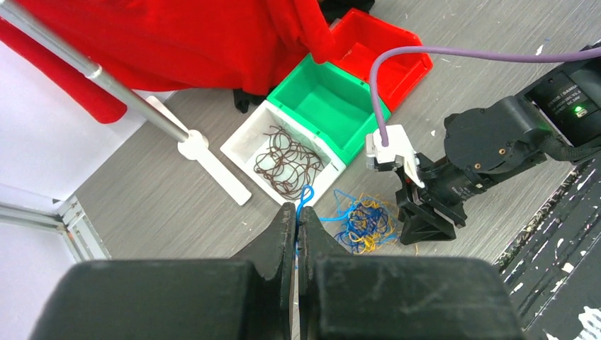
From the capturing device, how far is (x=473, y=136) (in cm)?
26.7

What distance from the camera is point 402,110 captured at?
55.7cm

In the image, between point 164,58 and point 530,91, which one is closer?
point 530,91

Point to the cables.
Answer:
(364, 225)

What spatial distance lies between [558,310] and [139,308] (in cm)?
53.9

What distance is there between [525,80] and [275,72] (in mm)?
441

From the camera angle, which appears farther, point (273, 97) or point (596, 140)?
point (273, 97)

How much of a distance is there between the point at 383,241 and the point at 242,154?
294 mm

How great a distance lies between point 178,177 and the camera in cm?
63.3

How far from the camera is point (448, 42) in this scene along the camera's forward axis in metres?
0.581

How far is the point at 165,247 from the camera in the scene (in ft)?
1.917

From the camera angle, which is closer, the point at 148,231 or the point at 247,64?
the point at 247,64

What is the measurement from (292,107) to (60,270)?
1.893ft

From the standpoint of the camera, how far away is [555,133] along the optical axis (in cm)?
26.5

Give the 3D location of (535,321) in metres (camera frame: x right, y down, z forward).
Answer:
(0.312, 0.199, 0.402)

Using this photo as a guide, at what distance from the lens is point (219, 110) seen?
2.180 feet

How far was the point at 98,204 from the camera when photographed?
2.176 feet

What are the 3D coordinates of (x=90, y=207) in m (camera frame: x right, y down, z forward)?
(-0.461, 0.079, 0.666)
